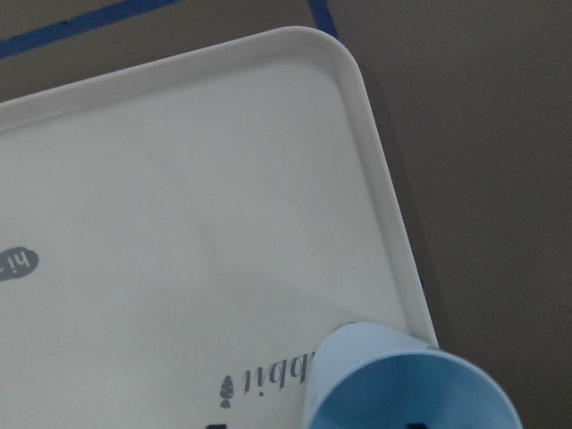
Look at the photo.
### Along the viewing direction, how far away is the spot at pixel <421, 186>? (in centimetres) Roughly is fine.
23 cm.

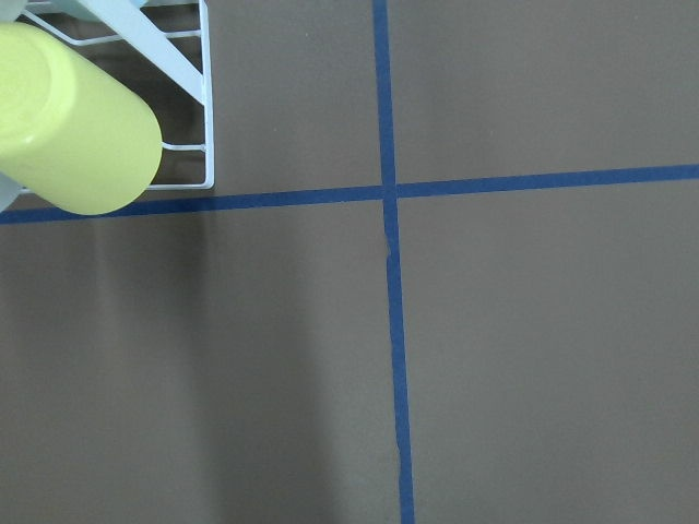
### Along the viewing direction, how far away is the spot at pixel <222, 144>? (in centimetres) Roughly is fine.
35 cm.

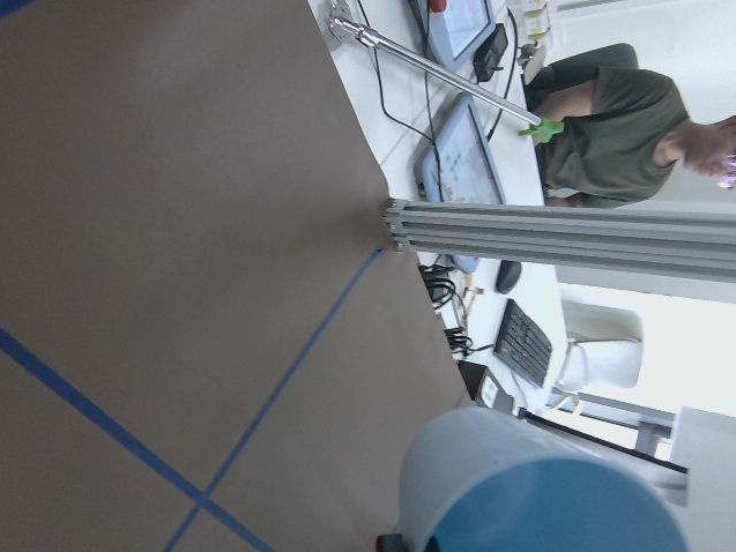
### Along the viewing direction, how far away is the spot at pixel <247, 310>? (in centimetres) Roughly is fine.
51 cm.

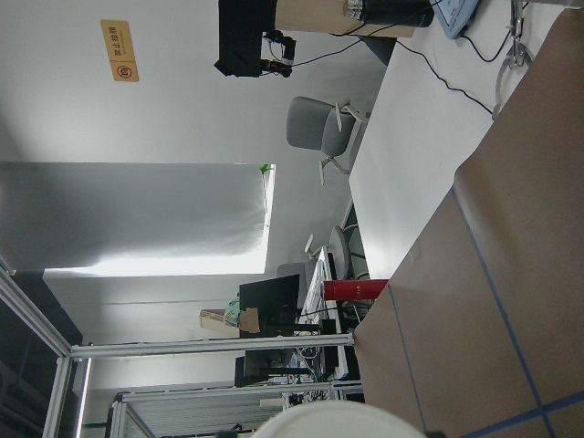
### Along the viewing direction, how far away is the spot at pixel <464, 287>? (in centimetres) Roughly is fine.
77 cm.

